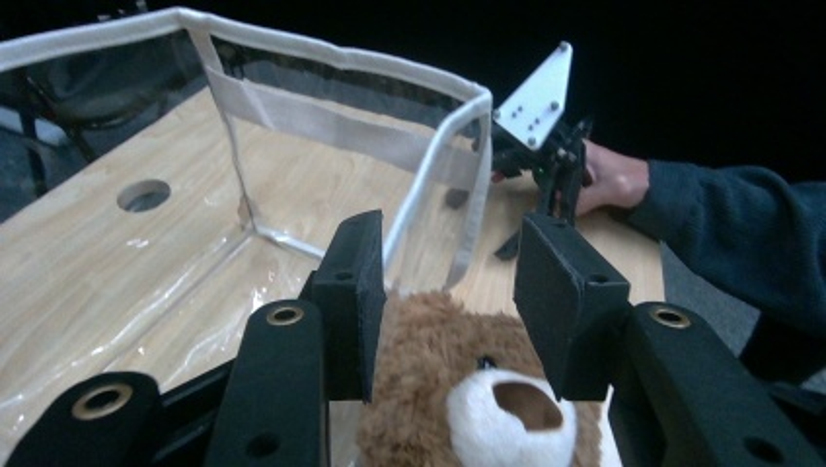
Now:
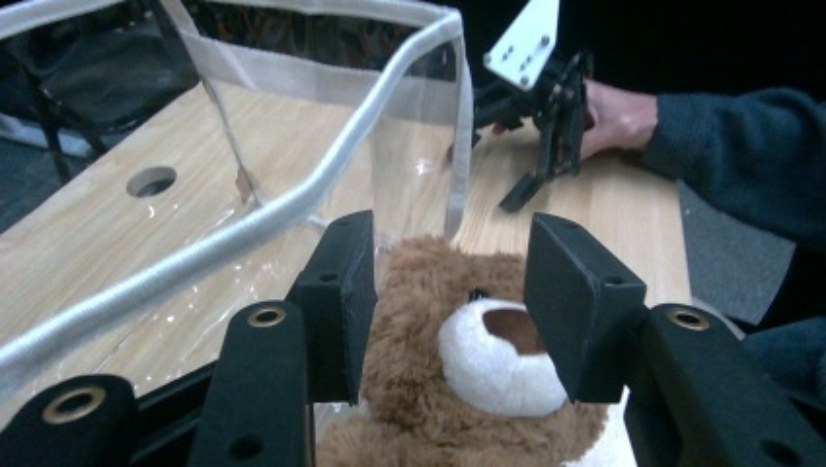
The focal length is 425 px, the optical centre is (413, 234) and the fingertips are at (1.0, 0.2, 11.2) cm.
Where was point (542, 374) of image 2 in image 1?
[546, 450]
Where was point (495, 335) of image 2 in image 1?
[505, 409]
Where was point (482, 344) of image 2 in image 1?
[492, 418]
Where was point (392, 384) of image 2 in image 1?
[398, 447]
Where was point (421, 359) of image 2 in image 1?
[429, 424]
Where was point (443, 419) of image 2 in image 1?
out of view
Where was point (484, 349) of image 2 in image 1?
[493, 423]
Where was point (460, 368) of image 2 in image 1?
[469, 439]
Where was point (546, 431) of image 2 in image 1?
out of view
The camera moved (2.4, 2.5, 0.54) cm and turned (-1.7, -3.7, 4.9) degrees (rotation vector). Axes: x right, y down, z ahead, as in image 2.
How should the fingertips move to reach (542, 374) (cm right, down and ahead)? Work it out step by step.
Same point in image 1: (546, 450)
Lens distortion: small
With the camera's turn undone = (546, 450) rotated by (1.7, 3.7, -4.9) degrees = (592, 426)
Parallax in y = 426 - 374 = 52 px
Pixels from centre = 426 - 234 = 192 px
Depth = (focal length * move down - pixels from centre * move ahead) / parallax = (425 * 2.5 - 192 * 0.54) / 52 = (1062.5 - 103.68) / 52 = 958.82 / 52 = 18.4 cm
Right of the camera = (x - centre x) * depth / focal length = (542 - 413) * 18.4 / 425 = 5.6 cm
Down from the camera = (y - centre y) * depth / focal length = (374 - 234) * 18.4 / 425 = 6.1 cm
Offset = (right, down, depth) - fingertips = (5.6, 6.1, 18.4) - (1.0, 0.2, 11.2) = (4.6, 5.9, 7.2) cm
Is that point where the fingertips would close? no
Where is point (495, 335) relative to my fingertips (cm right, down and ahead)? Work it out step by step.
Same point in image 1: (505, 409)
Lens distortion: small
With the camera's turn undone = (505, 409) rotated by (1.7, 3.7, -4.9) degrees = (547, 388)
Parallax in y = 388 - 335 = 53 px
Pixels from centre = 388 - 234 = 154 px
Depth = (focal length * move down - pixels from centre * move ahead) / parallax = (425 * 2.5 - 154 * 0.54) / 53 = (1062.5 - 83.16) / 53 = 979.34 / 53 = 18.5 cm
Right of the camera = (x - centre x) * depth / focal length = (495 - 413) * 18.5 / 425 = 3.6 cm
Down from the camera = (y - centre y) * depth / focal length = (335 - 234) * 18.5 / 425 = 4.4 cm
Offset = (right, down, depth) - fingertips = (3.6, 4.4, 18.5) - (1.0, 0.2, 11.2) = (2.6, 4.2, 7.3) cm
Is that point where the fingertips would close? no
